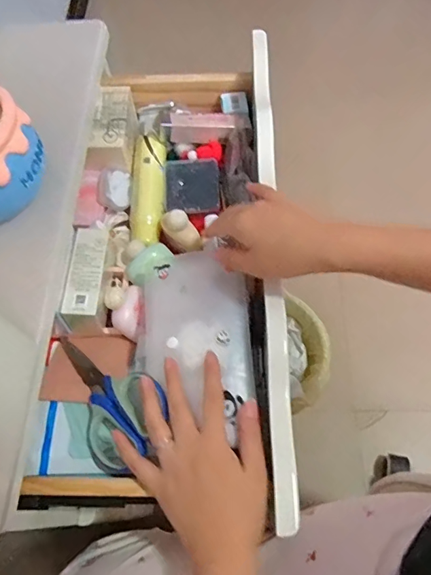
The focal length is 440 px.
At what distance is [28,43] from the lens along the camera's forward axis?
22.51 inches

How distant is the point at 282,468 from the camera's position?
35.6cm

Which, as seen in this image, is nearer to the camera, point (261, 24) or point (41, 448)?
point (41, 448)

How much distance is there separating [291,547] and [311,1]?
1594 millimetres

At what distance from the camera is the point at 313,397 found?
0.682 m

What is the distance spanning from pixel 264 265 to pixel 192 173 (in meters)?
0.241

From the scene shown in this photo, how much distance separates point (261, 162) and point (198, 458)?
318 millimetres

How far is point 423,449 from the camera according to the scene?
82.8 cm

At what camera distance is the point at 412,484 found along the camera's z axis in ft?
1.646

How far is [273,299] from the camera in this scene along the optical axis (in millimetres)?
422

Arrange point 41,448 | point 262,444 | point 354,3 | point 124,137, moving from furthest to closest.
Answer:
point 354,3
point 124,137
point 41,448
point 262,444

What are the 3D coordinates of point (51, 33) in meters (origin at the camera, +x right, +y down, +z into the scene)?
(-0.213, -0.330, 0.573)

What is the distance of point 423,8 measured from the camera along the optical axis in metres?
1.315

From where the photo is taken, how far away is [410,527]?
376 mm

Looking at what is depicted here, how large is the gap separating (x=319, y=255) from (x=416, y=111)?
1401 mm

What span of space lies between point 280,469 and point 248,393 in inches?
3.10

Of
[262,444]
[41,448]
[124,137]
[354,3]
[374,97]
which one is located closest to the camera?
[262,444]

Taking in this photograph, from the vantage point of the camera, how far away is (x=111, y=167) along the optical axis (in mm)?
578

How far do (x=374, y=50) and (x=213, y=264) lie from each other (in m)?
1.353

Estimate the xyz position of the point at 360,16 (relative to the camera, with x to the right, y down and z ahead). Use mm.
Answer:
(470, -876, 1421)

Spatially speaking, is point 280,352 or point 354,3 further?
point 354,3

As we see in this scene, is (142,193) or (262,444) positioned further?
(142,193)

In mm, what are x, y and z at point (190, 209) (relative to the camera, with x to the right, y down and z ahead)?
(-32, -102, 573)
